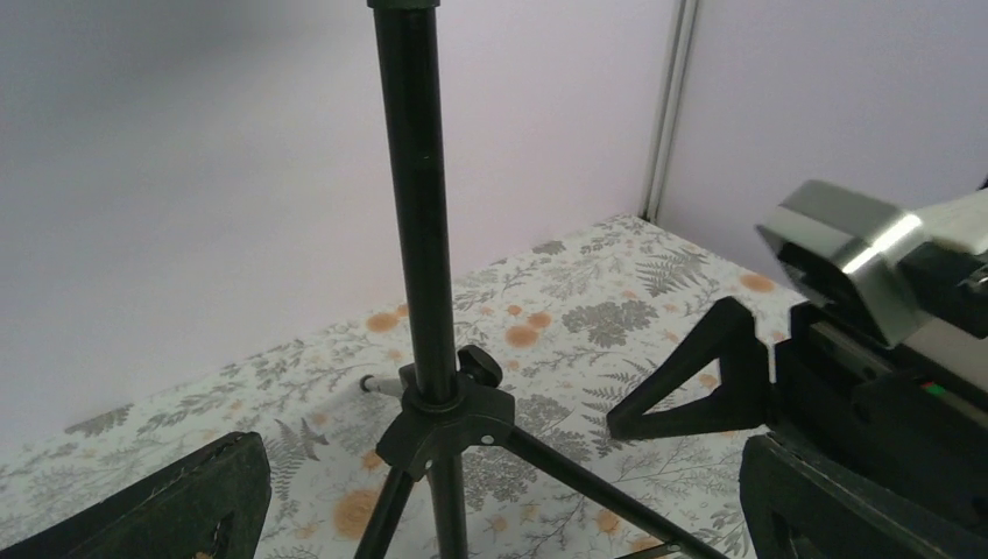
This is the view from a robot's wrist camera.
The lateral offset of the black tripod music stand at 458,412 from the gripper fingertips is 2.1 cm left.
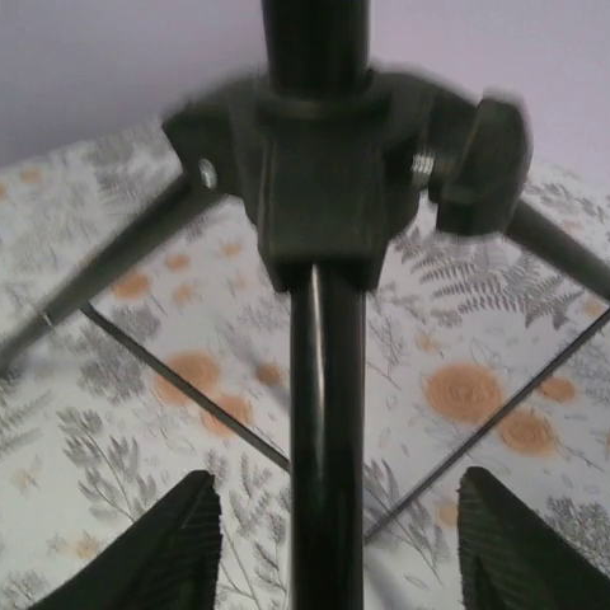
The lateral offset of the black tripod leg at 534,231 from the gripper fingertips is 6.7 cm right.
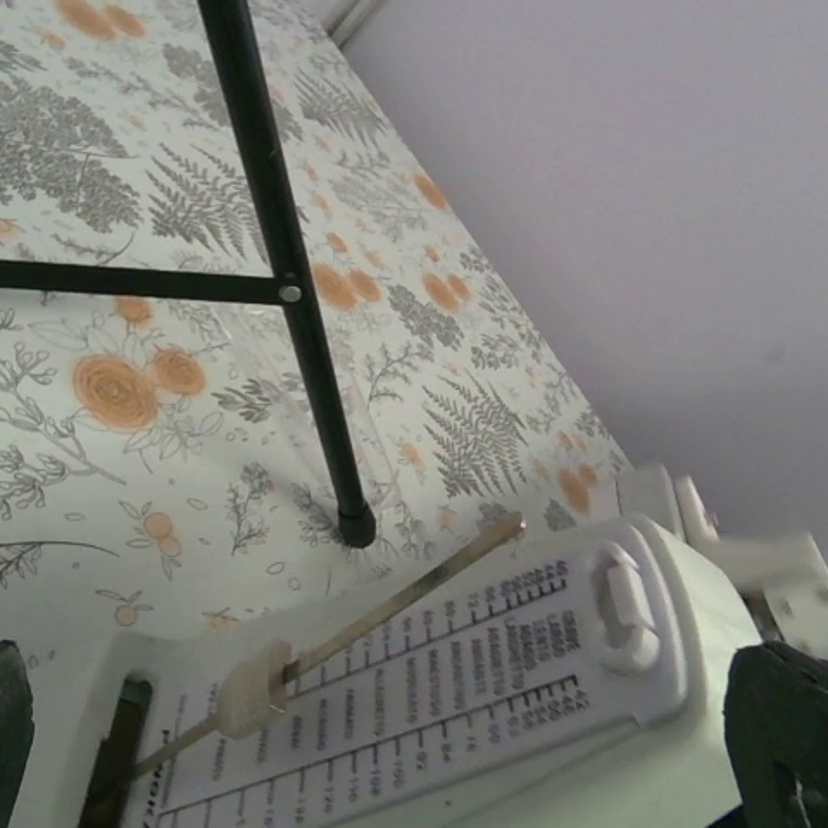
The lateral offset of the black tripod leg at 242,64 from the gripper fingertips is 3.7 cm left.
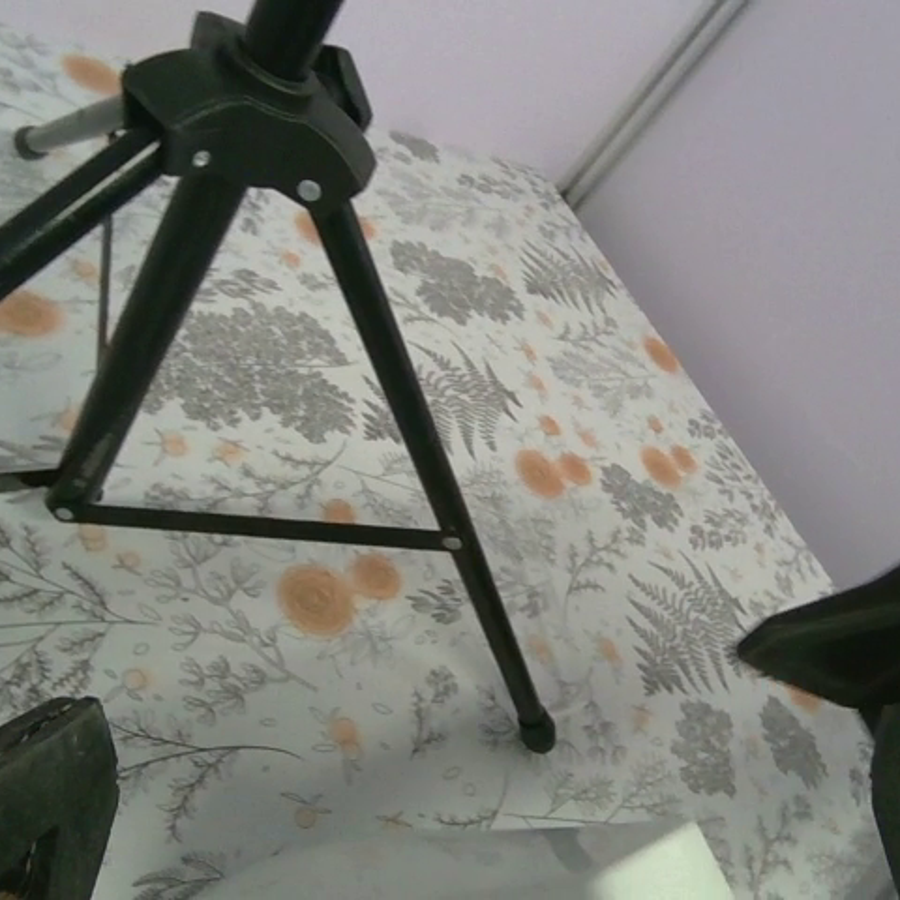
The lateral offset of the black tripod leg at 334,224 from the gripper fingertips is 4.6 cm left.
